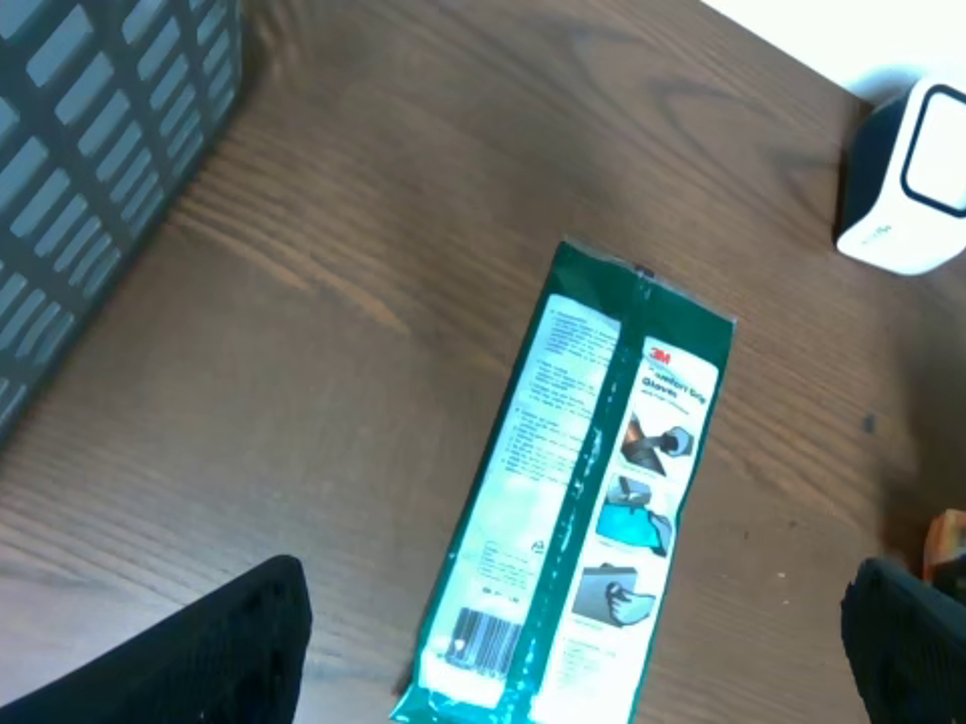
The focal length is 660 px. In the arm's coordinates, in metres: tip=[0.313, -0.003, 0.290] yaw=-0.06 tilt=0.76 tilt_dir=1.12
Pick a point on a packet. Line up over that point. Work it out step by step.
Packet: at (538, 630)
Going straight down, the gripper lands at: (388, 536)
Error right in the image: about 0.085 m
Error up in the image: about -0.052 m
Image right, in the arm's axes = (cos(yaw), sin(yaw)) = (cos(-0.06), sin(-0.06)) = (0.998, -0.060)
Image up, in the arm's axes = (-sin(yaw), cos(yaw)) = (0.060, 0.998)
Move = error right * image right + error up * image up = 0.085 * (0.998, -0.060) + (-0.052) * (0.060, 0.998) = (0.082, -0.057) m
Target = tip + move = (0.313, -0.003) + (0.082, -0.057) = (0.395, -0.060) m
Distance to move = sqrt(0.082^2 + (-0.057)^2) = 0.100 m
Lined up before moving (within 0.02 m)? 0.100 >= 0.02, so no
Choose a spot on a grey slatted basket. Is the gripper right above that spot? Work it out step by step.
Grey slatted basket: at (81, 87)
Going straight down, the gripper lands at: (388, 536)
Error right in the image: about -0.120 m
Error up in the image: about 0.144 m
Image right, in the arm's axes = (cos(yaw), sin(yaw)) = (cos(-0.06), sin(-0.06)) = (0.998, -0.060)
Image up, in the arm's axes = (-sin(yaw), cos(yaw)) = (0.060, 0.998)
Move = error right * image right + error up * image up = -0.120 * (0.998, -0.060) + 0.144 * (0.060, 0.998) = (-0.111, 0.151) m
Target = tip + move = (0.313, -0.003) + (-0.111, 0.151) = (0.202, 0.148) m
Distance to move = sqrt((-0.111)^2 + 0.151^2) = 0.187 m
Lined up (within 0.02 m)? 0.187 >= 0.02, so no
